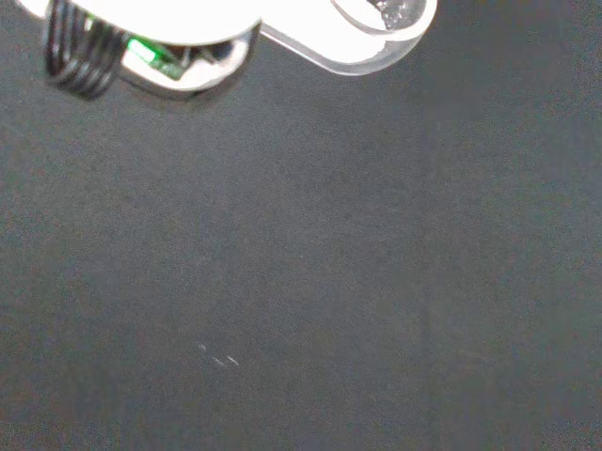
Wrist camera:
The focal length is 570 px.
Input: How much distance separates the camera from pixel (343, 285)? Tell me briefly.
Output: About 29.5 cm from the camera.
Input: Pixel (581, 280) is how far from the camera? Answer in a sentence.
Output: It's 34.9 cm away.
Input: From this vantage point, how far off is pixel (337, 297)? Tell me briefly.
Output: Approximately 29.0 cm.
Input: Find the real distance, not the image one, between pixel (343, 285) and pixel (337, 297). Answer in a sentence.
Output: It's about 0.8 cm.
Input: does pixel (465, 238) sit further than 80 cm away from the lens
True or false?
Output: false
